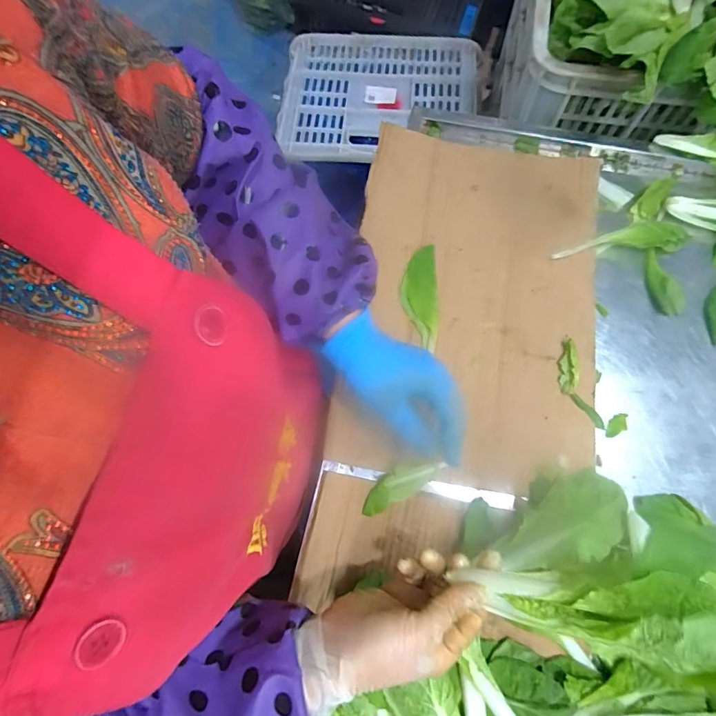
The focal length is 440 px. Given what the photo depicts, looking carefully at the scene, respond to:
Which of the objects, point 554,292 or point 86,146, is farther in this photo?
point 554,292

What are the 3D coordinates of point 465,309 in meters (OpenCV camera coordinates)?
(0.126, -0.057, 0.511)

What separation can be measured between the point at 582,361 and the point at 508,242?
6.52 inches

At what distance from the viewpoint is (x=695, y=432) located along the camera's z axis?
468mm

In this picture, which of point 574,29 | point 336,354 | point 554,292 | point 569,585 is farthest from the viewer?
point 574,29

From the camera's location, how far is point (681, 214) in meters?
0.525

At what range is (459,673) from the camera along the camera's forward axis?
37.3 centimetres

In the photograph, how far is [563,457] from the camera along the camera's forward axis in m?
0.461

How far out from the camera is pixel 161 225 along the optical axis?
0.202 meters

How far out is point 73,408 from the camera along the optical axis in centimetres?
16.9

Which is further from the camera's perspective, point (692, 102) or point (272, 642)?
point (692, 102)

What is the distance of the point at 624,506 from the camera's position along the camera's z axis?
421 mm

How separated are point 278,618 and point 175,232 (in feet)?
0.874

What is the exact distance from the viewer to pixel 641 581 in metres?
0.265

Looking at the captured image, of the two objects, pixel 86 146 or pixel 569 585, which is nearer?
pixel 86 146

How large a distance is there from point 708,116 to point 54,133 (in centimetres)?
65.3

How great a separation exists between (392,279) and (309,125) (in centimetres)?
51.3

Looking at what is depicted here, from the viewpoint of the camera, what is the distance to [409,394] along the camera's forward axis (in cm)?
35.0

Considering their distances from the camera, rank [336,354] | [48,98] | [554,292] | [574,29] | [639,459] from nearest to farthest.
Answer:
[48,98] < [336,354] < [639,459] < [554,292] < [574,29]

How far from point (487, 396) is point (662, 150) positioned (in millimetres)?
383

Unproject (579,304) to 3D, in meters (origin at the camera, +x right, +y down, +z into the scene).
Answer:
(0.255, -0.062, 0.505)

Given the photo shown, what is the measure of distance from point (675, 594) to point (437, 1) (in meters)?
1.150

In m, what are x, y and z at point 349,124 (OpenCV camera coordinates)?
(-0.017, -0.448, 0.841)
